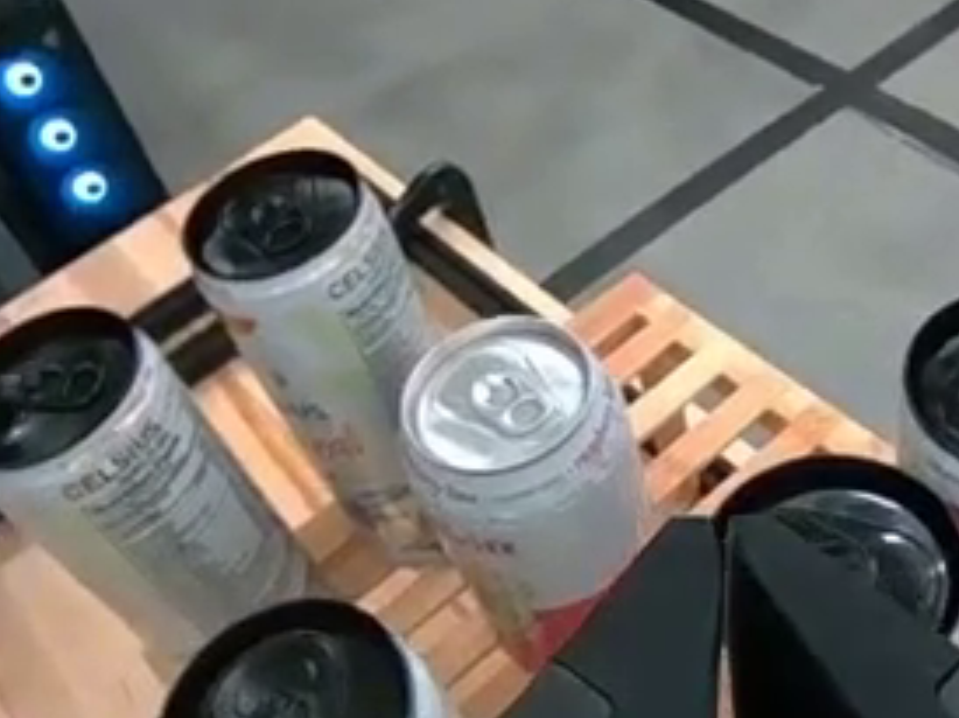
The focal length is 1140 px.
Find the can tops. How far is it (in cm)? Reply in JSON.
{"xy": [516, 425], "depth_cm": 30.4}
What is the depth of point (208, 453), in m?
0.323
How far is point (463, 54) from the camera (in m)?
2.421
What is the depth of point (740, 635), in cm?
9.3
